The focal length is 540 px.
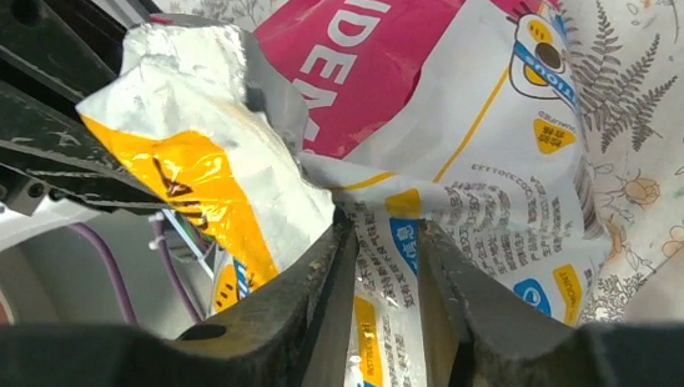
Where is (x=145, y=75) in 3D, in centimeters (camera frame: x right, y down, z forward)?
(-5.0, -3.0, 14.1)

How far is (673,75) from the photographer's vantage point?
0.304 m

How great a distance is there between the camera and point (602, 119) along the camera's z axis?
1.073 feet

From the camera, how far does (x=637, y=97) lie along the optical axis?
315 mm

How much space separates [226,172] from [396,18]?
93mm

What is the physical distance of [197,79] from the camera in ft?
0.453

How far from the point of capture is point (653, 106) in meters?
0.310

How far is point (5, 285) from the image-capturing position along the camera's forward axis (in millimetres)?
621

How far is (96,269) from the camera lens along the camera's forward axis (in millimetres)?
616

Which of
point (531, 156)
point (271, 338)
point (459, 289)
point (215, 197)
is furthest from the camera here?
point (531, 156)

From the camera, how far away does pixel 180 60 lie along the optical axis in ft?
0.454

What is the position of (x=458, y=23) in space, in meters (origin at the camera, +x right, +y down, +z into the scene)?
(0.044, -0.065, 0.199)

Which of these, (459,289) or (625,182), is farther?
(625,182)

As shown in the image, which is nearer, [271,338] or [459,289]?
[271,338]

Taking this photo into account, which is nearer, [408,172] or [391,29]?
[408,172]

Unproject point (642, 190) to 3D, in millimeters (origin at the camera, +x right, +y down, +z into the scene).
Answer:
(184, -2, 316)

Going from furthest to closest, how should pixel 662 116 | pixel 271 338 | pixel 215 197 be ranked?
pixel 662 116, pixel 215 197, pixel 271 338

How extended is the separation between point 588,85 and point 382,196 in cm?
23.7

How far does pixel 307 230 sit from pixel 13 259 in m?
0.624

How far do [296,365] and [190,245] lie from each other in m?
0.480

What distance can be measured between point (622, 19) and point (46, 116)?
0.316 metres

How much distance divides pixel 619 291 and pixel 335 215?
9.94 inches

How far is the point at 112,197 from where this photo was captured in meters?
0.208
